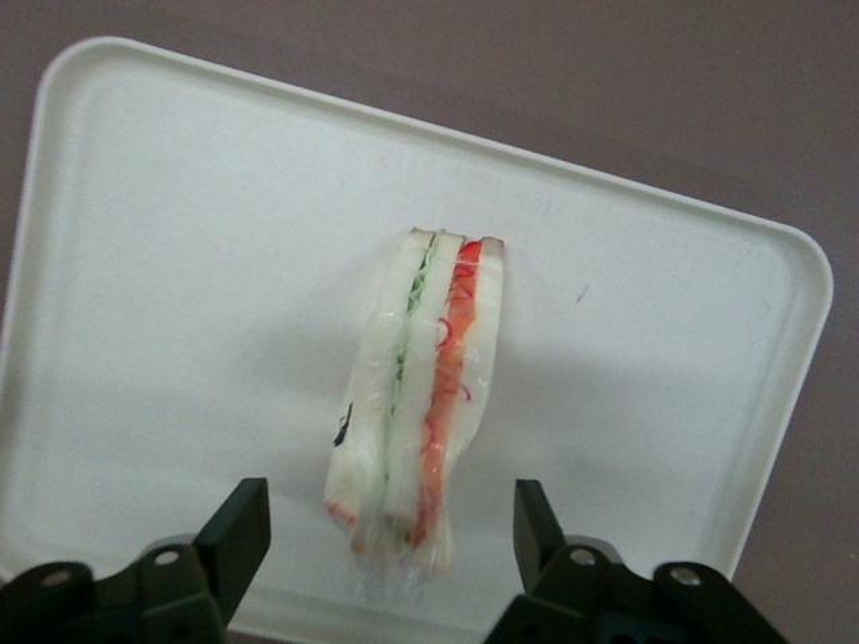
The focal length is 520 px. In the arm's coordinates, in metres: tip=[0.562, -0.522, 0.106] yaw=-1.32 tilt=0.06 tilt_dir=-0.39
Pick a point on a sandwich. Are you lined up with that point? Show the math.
Sandwich: at (418, 403)
Going straight down, the gripper lands at: (397, 451)
Gap right in the image ≈ 0.009 m
Gap up in the image ≈ 0.017 m
Image right, in the arm's axes = (cos(yaw), sin(yaw)) = (cos(-1.32), sin(-1.32)) = (0.248, -0.969)
Image up, in the arm's axes = (-sin(yaw), cos(yaw)) = (0.969, 0.248)
Move = gap right × image right + gap up × image up = 0.009 × (0.248, -0.969) + 0.017 × (0.969, 0.248) = (0.019, -0.005) m
New position = tip + move = (0.562, -0.522) + (0.019, -0.005) = (0.581, -0.527) m
Distance to move = √(0.019² + (-0.005)²) = 0.01965 m
Lined up (within 0.02 m)? 0.01965 < 0.02, so yes
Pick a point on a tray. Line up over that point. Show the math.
Tray: at (176, 242)
Going straight down, the gripper lands at: (397, 451)
Gap right in the image ≈ -0.105 m
Gap up in the image ≈ 0.085 m
Image right, in the arm's axes = (cos(yaw), sin(yaw)) = (cos(-1.32), sin(-1.32)) = (0.248, -0.969)
Image up, in the arm's axes = (-sin(yaw), cos(yaw)) = (0.969, 0.248)
Move = gap right × image right + gap up × image up = -0.105 × (0.248, -0.969) + 0.085 × (0.969, 0.248) = (0.056, 0.123) m
New position = tip + move = (0.562, -0.522) + (0.056, 0.123) = (0.618, -0.399) m
Distance to move = √(0.056² + 0.123²) = 0.135 m
Already lined up (within 0.02 m)? 0.135 ≥ 0.02, so no
